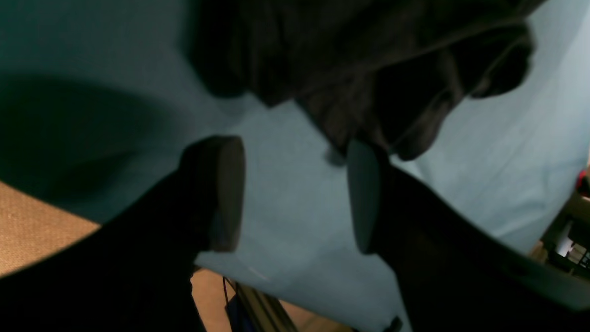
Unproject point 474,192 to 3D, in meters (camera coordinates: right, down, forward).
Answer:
(0.239, 0.035, 0.360)

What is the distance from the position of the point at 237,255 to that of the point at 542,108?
1.474 feet

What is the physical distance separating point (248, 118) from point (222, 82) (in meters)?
0.023

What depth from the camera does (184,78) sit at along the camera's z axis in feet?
0.396

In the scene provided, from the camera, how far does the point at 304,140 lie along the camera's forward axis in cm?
17.1

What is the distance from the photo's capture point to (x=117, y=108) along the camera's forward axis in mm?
112

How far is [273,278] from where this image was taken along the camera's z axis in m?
0.210

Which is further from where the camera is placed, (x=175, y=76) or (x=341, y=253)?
(x=341, y=253)

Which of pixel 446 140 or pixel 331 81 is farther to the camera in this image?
pixel 446 140

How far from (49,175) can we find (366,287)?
299mm

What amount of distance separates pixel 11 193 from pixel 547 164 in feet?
2.321

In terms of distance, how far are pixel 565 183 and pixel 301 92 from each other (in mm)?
887

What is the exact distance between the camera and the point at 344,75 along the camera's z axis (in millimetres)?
159

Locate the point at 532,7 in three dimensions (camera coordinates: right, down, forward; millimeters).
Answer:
(198, -132, 224)

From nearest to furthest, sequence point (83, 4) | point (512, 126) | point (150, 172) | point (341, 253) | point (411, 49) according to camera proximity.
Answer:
point (83, 4), point (150, 172), point (411, 49), point (341, 253), point (512, 126)

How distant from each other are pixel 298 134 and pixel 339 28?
62 mm

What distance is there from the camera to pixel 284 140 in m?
0.162

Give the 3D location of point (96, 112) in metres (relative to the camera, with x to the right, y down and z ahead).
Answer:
(-0.080, -0.021, 0.109)

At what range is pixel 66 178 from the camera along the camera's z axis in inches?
4.43

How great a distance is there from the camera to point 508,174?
406mm

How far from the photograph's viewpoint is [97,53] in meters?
0.102

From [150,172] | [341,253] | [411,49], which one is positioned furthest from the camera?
[341,253]

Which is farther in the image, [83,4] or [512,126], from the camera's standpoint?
[512,126]
